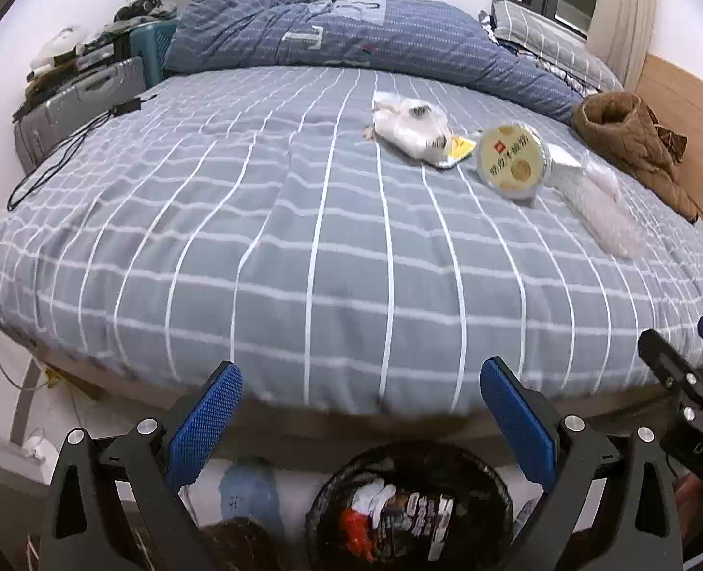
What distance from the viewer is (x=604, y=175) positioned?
10.89 inches

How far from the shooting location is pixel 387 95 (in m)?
0.31

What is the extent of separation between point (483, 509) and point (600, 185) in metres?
0.50

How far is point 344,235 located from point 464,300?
0.299ft

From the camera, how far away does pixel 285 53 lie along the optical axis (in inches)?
28.28

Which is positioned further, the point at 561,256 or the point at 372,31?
the point at 372,31

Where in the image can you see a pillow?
(546, 29)

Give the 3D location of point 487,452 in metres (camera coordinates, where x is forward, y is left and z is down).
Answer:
(0.559, -0.312, 0.389)

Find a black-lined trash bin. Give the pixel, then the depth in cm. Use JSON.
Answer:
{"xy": [411, 512], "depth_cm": 39.6}

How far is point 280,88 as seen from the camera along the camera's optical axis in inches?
20.67

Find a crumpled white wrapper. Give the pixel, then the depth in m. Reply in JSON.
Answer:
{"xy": [411, 123], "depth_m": 0.288}

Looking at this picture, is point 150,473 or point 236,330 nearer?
point 150,473

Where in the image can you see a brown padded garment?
(633, 135)

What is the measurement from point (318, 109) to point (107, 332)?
402 mm

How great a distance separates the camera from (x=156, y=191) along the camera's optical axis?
8.71 inches

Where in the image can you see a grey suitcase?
(72, 107)

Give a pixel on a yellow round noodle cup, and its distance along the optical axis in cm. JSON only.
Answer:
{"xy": [512, 160], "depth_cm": 25.7}

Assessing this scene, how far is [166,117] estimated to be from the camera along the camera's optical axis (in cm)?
38.8

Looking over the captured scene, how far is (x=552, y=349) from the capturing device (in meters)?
0.18

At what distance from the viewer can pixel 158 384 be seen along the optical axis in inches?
7.34

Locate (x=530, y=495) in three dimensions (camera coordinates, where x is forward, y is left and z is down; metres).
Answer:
(0.476, -0.418, 0.500)

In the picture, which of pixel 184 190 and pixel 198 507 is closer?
pixel 184 190

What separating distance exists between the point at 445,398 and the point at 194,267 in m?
0.19
